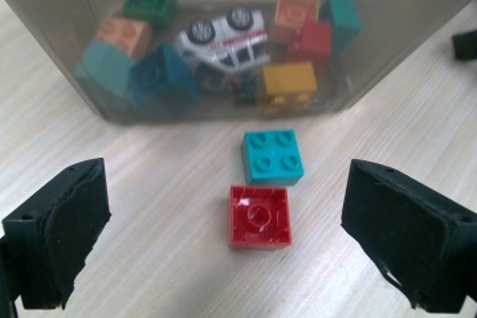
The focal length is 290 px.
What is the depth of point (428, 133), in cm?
20.4
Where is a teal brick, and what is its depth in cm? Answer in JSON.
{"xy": [273, 157], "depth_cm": 17.5}
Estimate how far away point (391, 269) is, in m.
0.074
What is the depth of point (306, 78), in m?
0.163
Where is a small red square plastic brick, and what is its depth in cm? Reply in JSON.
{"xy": [260, 216], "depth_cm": 16.1}
